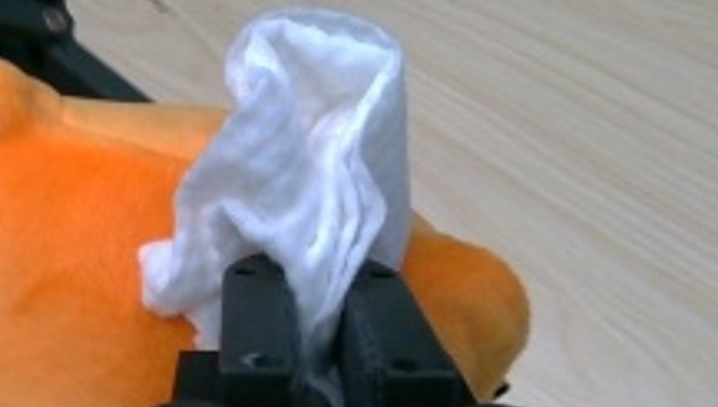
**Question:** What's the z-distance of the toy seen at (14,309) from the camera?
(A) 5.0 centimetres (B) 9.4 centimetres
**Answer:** B

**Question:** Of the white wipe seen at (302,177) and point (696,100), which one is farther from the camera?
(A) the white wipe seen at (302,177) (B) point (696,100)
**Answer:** B

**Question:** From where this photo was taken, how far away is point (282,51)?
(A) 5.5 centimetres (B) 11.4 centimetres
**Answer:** B

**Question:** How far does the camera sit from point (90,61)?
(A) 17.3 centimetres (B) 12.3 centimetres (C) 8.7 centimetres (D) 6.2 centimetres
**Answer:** A

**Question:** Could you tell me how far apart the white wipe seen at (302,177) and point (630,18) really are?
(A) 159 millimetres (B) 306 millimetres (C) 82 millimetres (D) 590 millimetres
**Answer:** B

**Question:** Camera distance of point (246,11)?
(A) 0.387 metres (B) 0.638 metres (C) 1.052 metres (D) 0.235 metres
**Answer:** A

